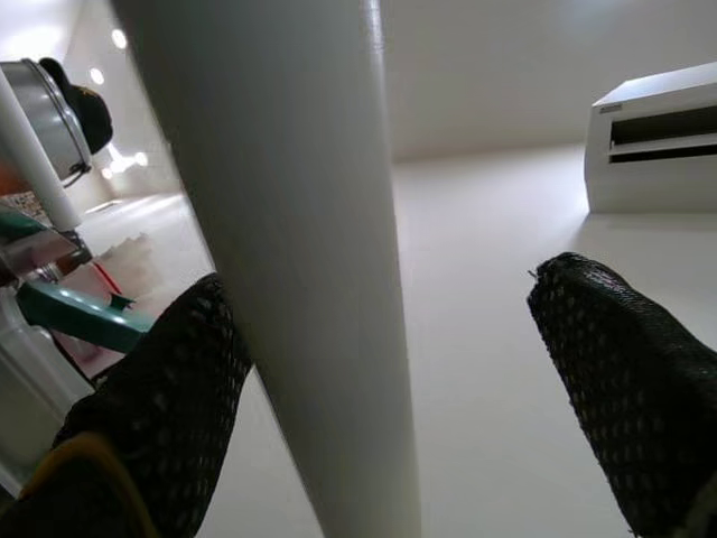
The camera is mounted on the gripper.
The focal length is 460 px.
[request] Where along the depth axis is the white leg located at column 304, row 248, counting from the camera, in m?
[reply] I'd estimate 0.067 m.
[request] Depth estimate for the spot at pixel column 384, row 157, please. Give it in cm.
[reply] Around 6.6 cm.
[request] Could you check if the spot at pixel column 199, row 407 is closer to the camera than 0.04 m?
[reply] nope
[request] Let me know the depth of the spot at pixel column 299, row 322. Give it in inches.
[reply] Approximately 2.8 in.
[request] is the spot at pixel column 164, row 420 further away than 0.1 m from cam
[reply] nope
